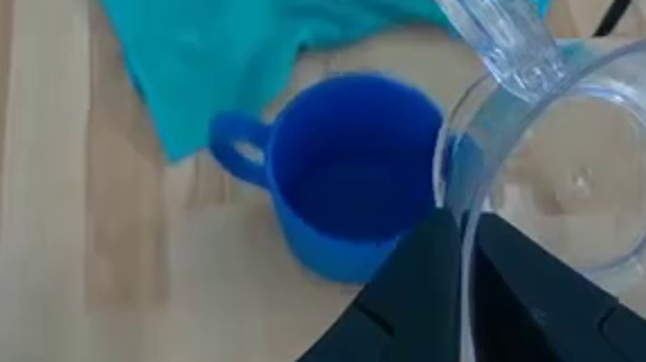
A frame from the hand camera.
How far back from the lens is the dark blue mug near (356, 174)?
40.4 cm
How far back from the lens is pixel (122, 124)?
43.5 cm
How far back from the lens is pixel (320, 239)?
31.3 cm
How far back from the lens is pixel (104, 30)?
45.8 cm
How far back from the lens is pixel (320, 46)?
44.7 cm
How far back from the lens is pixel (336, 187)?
40.4 cm
